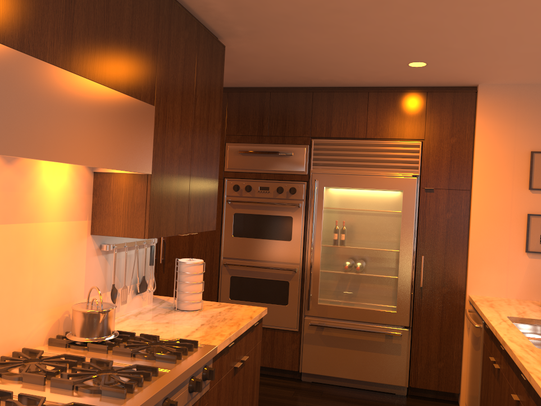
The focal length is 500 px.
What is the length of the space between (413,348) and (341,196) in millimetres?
1393

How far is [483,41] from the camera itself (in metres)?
2.93

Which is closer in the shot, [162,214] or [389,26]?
[162,214]

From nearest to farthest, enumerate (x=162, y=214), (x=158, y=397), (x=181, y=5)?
(x=158, y=397)
(x=162, y=214)
(x=181, y=5)

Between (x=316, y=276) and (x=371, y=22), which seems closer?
(x=371, y=22)

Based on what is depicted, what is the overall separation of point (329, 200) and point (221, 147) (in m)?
1.10

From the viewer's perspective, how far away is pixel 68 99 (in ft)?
5.67

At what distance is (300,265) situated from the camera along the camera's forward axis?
14.3 ft

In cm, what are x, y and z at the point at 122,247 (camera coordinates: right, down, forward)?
(-78, 24, 263)

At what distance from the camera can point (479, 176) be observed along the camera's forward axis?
394 centimetres

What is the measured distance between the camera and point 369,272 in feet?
13.8

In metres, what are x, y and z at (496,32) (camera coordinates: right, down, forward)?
(1.27, -0.95, 2.78)

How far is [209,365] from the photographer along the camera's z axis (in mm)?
2215

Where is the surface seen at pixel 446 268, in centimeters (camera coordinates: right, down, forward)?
(143, 53, 404)

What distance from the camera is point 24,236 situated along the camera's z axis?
1.99m

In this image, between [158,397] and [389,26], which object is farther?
[389,26]

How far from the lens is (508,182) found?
3889 mm

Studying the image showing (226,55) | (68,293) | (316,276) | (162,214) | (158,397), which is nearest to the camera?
(158,397)

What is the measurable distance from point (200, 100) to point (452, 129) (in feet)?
7.28

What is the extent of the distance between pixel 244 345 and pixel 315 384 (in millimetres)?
1855

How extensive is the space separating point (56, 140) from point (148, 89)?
2.24 feet

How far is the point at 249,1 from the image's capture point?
254cm

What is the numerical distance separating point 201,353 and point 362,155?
8.46 ft
